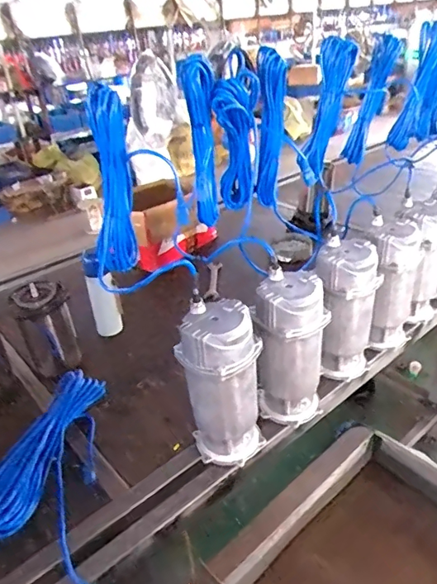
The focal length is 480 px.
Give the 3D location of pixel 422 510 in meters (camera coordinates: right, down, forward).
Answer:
(0.408, 0.438, 0.952)

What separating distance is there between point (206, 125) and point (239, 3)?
28.2cm

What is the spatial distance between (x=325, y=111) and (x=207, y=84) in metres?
0.407

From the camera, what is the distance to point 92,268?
1213 mm

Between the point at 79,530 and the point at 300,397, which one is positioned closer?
the point at 79,530

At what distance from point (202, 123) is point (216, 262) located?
0.606 metres

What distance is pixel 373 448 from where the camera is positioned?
97.2 centimetres

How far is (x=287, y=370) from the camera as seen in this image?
896 millimetres

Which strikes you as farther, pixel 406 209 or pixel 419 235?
pixel 406 209

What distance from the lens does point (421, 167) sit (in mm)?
1554

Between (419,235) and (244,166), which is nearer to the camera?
(419,235)

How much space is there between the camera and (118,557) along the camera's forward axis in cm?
78.1

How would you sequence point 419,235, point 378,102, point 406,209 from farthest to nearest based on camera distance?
point 378,102
point 406,209
point 419,235

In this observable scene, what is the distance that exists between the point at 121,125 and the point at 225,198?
0.387 metres

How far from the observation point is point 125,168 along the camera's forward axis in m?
0.986

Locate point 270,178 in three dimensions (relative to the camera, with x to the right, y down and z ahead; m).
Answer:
(0.137, -0.300, 1.259)

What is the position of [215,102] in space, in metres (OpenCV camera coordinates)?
(-0.007, -0.398, 1.004)

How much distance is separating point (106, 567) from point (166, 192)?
143.0 centimetres

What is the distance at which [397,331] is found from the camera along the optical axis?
1185 mm

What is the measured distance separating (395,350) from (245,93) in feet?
2.304

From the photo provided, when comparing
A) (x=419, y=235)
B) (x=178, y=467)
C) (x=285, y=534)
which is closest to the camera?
(x=285, y=534)

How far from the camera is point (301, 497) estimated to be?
843 mm

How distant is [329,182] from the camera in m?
1.782
